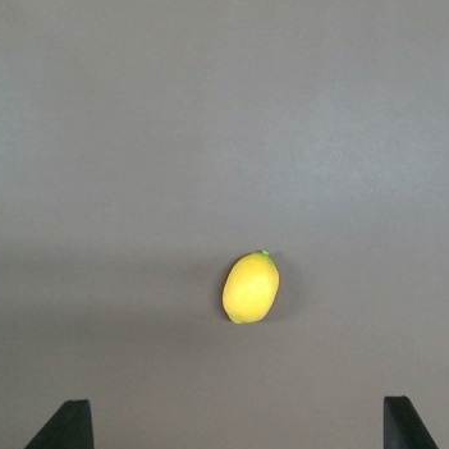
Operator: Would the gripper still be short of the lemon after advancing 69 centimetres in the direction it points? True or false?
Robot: false
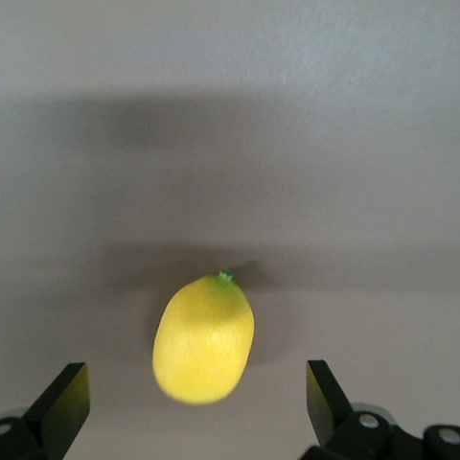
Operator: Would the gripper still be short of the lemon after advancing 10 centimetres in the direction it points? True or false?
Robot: false
